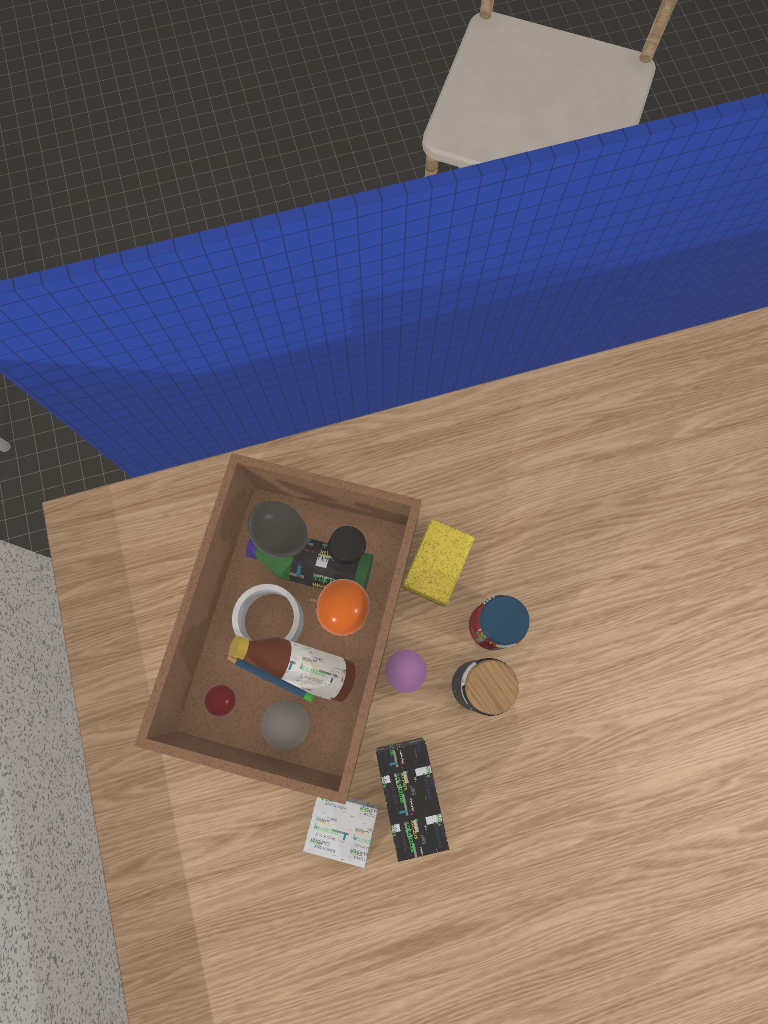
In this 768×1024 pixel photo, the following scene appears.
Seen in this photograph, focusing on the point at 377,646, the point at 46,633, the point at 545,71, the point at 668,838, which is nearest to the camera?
the point at 377,646

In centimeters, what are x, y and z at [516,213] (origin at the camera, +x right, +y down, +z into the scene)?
(19.7, -44.5, 97.3)

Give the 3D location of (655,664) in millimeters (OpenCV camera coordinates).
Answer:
(381, 214, 916)

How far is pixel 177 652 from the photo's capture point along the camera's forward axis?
2.670ft

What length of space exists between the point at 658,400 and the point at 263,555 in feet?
2.12

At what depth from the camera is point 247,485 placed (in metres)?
0.94

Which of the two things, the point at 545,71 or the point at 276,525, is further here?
the point at 545,71

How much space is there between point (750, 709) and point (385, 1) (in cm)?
233.3

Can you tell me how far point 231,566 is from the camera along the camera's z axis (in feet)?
3.11

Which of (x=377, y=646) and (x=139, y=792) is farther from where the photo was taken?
(x=139, y=792)

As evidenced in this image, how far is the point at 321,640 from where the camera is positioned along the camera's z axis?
92.1cm

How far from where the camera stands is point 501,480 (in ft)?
3.23

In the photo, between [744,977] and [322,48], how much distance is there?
2.49 m

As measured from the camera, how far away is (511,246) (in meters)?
1.05

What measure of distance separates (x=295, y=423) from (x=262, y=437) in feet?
0.28

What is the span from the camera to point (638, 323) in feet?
4.87

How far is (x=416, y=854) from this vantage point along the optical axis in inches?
31.11
